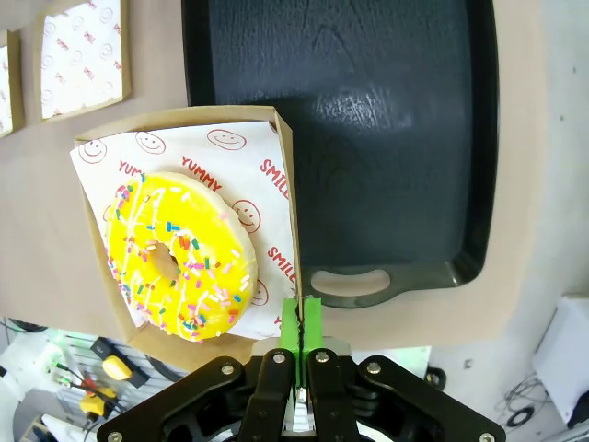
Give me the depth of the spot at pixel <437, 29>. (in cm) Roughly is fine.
26 cm
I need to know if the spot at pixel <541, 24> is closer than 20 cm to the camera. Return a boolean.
false
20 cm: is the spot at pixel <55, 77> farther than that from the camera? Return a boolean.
true
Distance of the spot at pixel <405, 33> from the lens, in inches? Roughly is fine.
10 in
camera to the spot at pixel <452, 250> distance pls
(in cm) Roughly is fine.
34 cm
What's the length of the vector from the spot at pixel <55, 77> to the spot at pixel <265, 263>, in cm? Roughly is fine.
36 cm
